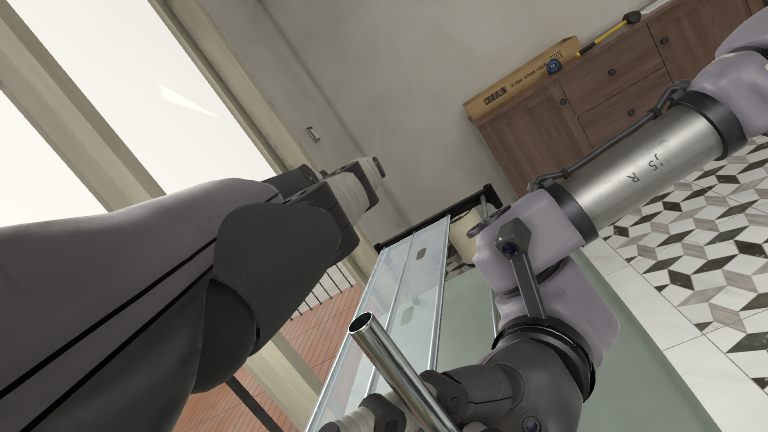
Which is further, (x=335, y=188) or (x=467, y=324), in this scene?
(x=467, y=324)

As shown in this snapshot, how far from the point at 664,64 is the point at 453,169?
125.1cm

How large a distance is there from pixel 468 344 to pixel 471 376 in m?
0.495

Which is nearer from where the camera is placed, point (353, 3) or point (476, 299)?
point (476, 299)

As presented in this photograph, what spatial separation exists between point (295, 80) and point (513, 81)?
4.075 ft

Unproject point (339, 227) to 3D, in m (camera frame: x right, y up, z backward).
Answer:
(-0.012, -0.003, -0.110)

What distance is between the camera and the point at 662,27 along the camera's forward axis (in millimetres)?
1921

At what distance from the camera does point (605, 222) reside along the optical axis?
298mm

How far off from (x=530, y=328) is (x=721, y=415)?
1.214 m

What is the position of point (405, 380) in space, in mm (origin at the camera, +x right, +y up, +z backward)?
(9, -69, -165)

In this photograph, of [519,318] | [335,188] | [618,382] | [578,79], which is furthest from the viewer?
[578,79]

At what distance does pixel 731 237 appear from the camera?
5.031ft

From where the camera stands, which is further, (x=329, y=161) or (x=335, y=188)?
(x=329, y=161)

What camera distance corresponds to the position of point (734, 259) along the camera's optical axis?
1439mm

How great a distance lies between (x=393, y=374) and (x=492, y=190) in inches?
25.32

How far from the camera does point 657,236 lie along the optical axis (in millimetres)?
1785

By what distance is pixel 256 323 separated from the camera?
0.274 feet

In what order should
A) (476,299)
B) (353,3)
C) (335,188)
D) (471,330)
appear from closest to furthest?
(335,188)
(471,330)
(476,299)
(353,3)

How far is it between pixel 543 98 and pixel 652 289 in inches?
42.44

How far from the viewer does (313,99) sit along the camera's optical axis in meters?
2.403

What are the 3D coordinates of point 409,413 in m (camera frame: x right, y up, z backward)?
(0.011, -0.089, -0.177)

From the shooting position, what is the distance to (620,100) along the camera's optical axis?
6.720 feet

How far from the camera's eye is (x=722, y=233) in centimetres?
157.7
